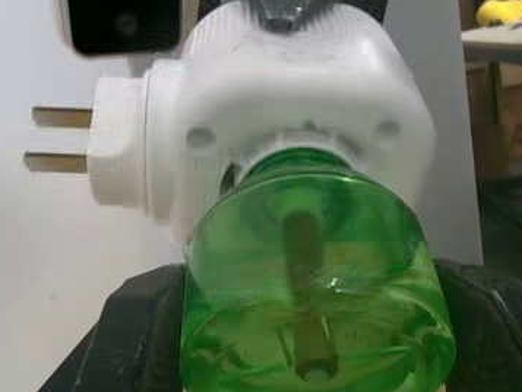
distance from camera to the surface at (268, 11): 115 mm
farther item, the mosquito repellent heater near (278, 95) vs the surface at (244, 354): the mosquito repellent heater near (278, 95)
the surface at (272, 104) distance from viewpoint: 109 mm
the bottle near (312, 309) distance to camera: 79 mm
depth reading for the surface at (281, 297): 77 mm
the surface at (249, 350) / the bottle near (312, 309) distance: 12 mm
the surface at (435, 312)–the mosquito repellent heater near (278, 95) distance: 50 mm
